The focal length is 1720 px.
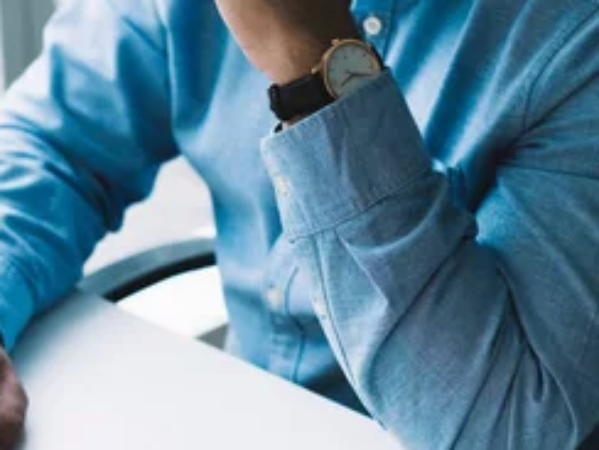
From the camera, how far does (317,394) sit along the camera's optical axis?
51.2 inches

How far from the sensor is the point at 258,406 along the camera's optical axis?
121 centimetres

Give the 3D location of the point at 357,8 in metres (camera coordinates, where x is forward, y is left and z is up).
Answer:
(1.35, -0.05, 0.17)

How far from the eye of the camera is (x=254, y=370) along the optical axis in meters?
1.26

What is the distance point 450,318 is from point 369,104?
0.15 m

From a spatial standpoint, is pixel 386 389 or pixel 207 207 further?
pixel 207 207

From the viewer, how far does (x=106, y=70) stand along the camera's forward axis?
148 centimetres

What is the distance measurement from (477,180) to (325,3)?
17 centimetres

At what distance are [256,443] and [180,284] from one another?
109 cm

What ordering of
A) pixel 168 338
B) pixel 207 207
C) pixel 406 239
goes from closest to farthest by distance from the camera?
pixel 406 239 < pixel 168 338 < pixel 207 207

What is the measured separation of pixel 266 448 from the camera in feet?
3.80

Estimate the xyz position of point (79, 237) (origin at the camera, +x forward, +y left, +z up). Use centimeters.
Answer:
(145, 18, -1)

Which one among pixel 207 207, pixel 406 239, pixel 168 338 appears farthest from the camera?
pixel 207 207

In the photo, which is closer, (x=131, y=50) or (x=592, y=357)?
(x=592, y=357)

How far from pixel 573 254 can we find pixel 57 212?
1.60 ft

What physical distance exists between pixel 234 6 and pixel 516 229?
0.82ft

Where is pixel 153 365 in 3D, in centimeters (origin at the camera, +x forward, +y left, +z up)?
(127, 11, -10)

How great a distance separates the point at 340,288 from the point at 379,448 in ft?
0.38

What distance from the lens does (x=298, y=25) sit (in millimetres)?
1166

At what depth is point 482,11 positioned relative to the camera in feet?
4.05

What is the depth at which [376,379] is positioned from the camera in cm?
113

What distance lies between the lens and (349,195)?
1102 mm
